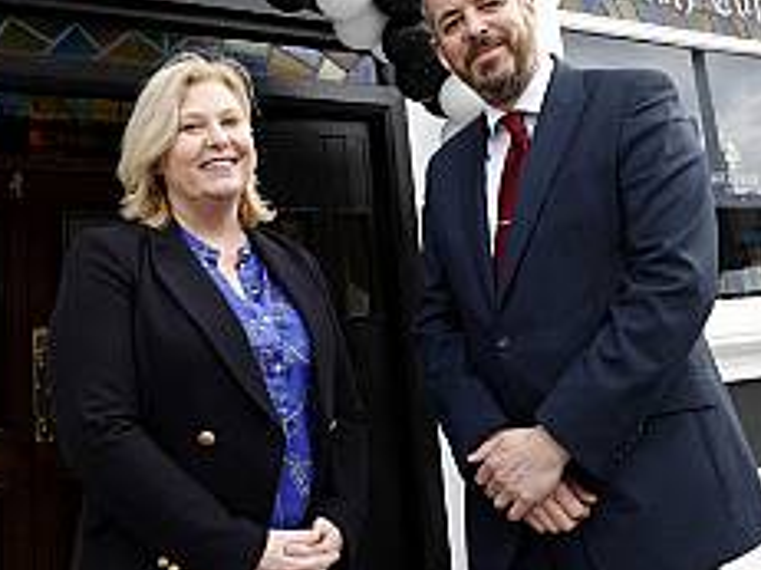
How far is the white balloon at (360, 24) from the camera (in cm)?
344.1
